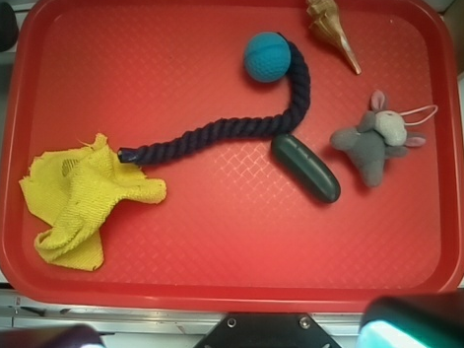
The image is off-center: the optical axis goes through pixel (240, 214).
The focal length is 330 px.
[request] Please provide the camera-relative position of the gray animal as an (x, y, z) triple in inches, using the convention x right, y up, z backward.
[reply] [4.3, 2.5, -10.4]
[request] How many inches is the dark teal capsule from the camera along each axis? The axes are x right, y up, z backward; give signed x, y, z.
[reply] [2.1, 1.5, -10.6]
